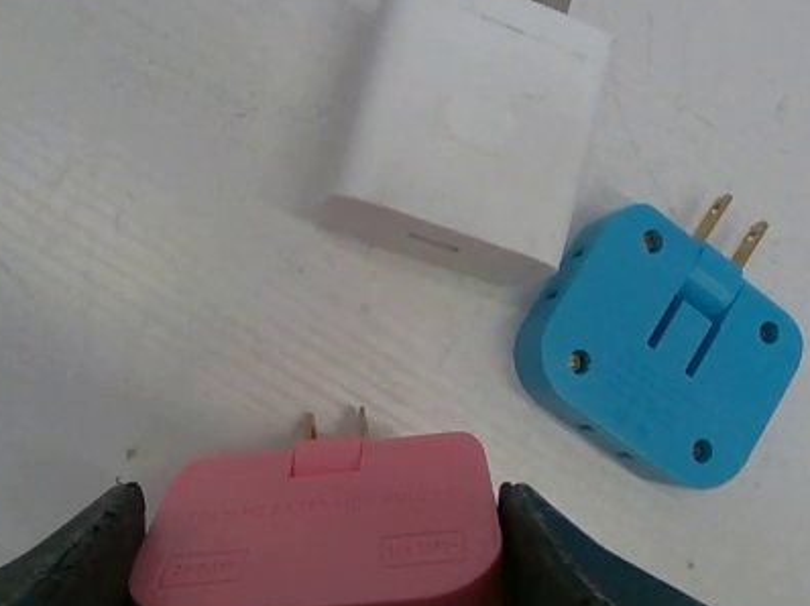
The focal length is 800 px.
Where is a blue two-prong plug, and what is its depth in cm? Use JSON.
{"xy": [648, 346], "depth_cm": 19.2}
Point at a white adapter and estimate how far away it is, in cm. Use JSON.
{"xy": [475, 112], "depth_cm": 16.8}
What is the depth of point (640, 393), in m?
0.191
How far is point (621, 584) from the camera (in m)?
0.098
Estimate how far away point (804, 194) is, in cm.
22.2
